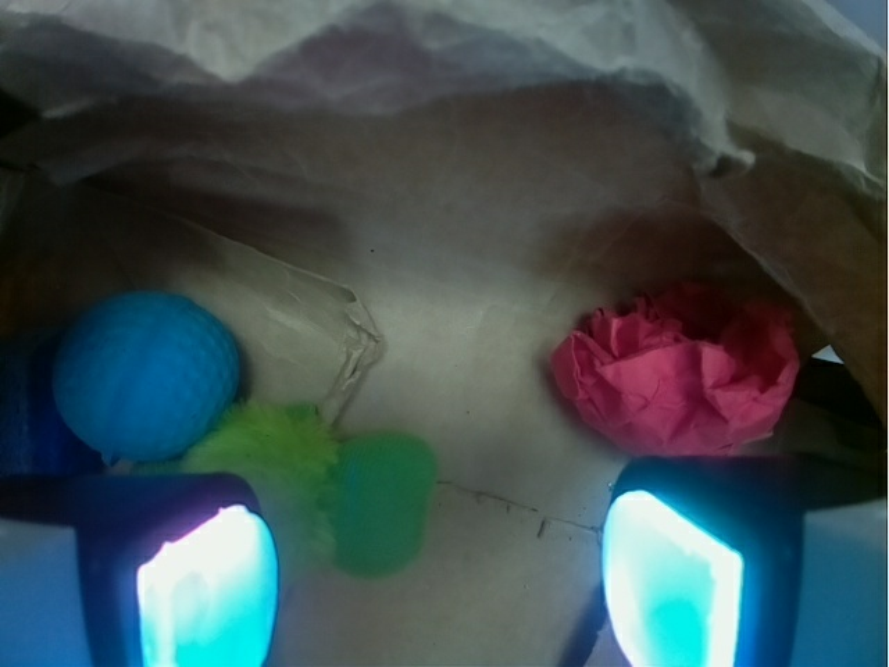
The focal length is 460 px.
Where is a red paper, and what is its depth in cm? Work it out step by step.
Pixel: (675, 373)
Edges: (550, 369), (799, 369)
Apparent span = 799 - 550 = 249 px
Real span ~ 5.8 cm
Depth = focal length * real span / apparent span = 460 * 5.8 / 249 = 10.7 cm
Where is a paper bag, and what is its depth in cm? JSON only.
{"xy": [459, 167], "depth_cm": 11.4}
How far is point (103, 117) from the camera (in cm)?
9.0
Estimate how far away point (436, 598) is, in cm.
14.7
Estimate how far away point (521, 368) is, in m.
0.145
